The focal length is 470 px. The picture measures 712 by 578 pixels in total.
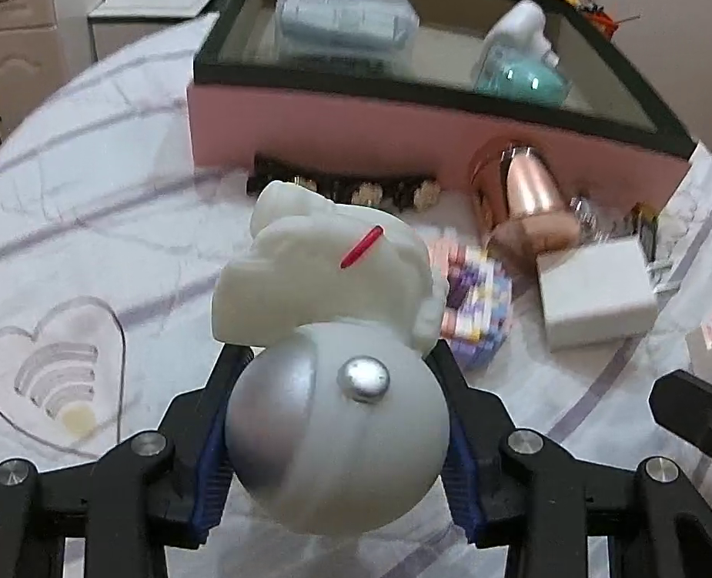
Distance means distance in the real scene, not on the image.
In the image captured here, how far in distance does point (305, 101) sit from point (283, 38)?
9.7 centimetres

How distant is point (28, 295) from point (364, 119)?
16.8 centimetres

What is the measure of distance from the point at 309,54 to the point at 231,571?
0.914 feet

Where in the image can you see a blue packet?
(343, 17)

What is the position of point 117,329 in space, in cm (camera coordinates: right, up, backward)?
(-8.9, -1.7, -16.2)

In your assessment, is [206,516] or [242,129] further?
[242,129]

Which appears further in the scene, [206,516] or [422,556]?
[422,556]

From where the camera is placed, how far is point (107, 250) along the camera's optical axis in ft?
0.596

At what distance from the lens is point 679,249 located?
24.6cm

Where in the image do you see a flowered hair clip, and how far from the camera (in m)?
(343, 186), 0.216 m

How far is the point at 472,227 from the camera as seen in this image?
0.228 m

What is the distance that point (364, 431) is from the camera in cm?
7.2

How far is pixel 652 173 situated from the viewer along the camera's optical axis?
232mm

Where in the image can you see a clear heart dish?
(58, 379)

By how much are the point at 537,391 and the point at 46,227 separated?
0.731 feet

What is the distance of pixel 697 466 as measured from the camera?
0.160m

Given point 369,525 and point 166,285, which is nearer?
point 369,525

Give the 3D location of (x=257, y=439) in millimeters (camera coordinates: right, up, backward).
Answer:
(-16, -25, -75)

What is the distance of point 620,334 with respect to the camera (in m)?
0.179

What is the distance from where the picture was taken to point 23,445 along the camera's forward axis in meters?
0.129
